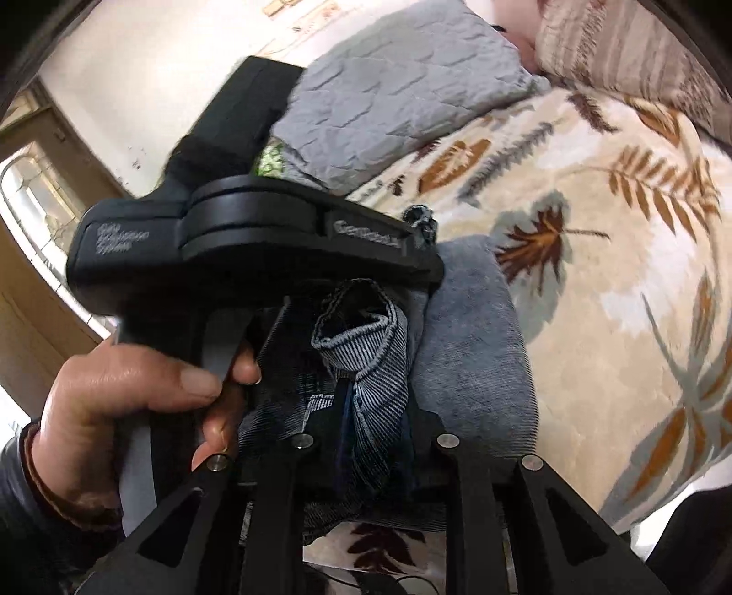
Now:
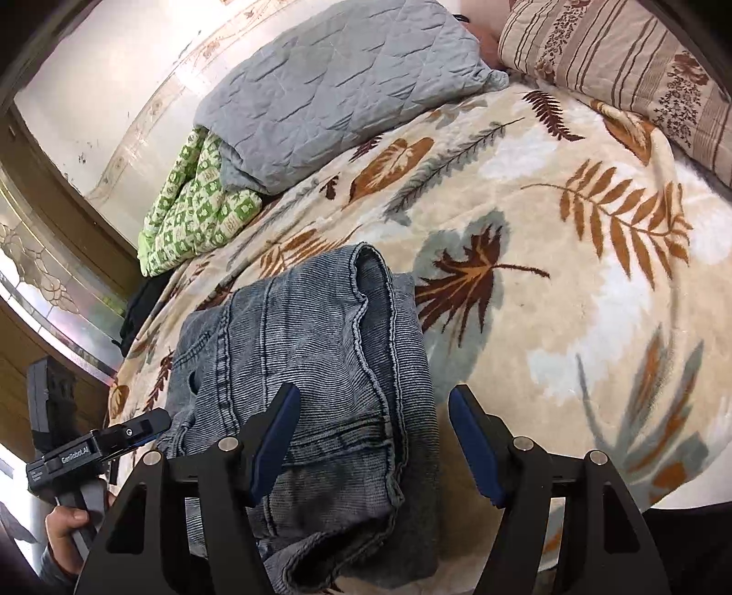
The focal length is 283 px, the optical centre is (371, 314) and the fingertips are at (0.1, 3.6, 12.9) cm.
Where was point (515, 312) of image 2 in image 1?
[584, 265]
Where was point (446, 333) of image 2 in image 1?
[527, 285]
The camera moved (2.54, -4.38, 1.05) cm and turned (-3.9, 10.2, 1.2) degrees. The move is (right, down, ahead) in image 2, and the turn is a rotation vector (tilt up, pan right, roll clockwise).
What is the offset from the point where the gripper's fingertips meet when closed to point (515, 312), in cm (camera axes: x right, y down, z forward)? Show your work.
Match in image 1: (584, 265)
Lens distortion: too large to triangulate
Depth by eye ~ 15.3 cm
Right of the camera ~ 8.6 cm
Down from the camera ~ -0.1 cm
From the fingertips = (right, down, depth) - fingertips = (8.6, -0.1, 15.3) - (0.1, 3.6, 12.9) = (8.5, -3.7, 2.4) cm
Between the fingers? no
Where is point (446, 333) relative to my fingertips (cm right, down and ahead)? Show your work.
Match in image 1: (527, 285)
Lens distortion: noticeable, but triangulation still works here
Without the rotation = (527, 285) rotated by (3.9, -10.2, -1.2) degrees = (467, 266)
Disparity in y = 266 - 333 = -67 px
Pixels from centre = 266 - 314 = -48 px
Depth = (focal length * move down - pixels from centre * move ahead) / disparity = (283 * (-4.38) - (-48) * 1.05) / (-67) = (-1239.54 - (-50.4)) / (-67) = -1189.14 / (-67) = 17.7 cm
Right of the camera = (x - centre x) * depth / focal length = (446 - 371) * 17.7 / 283 = 4.7 cm
Down from the camera = (y - centre y) * depth / focal length = (333 - 314) * 17.7 / 283 = 1.2 cm
From the fingertips = (right, down, depth) - fingertips = (4.7, 1.2, 17.7) - (0.1, 3.6, 12.9) = (4.6, -2.4, 4.8) cm
Between the fingers? no
